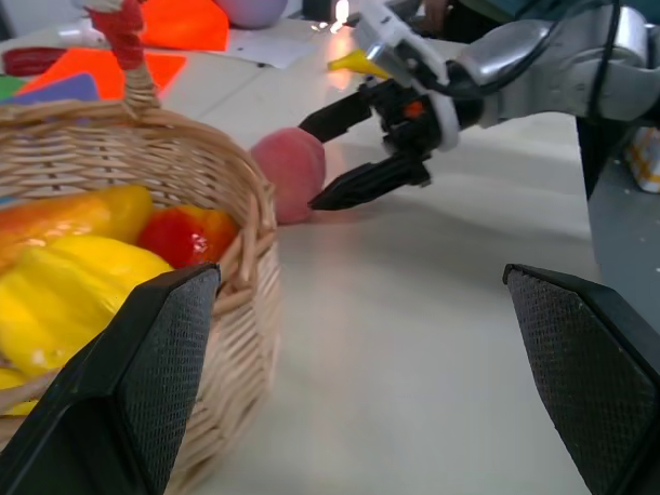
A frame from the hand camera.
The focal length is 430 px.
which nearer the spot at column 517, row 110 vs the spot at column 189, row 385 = the spot at column 189, row 385
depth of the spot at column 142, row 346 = 6.5 cm
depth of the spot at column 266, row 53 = 61.6 cm
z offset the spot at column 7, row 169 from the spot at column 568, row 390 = 15.5 cm
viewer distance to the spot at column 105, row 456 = 6.0 cm
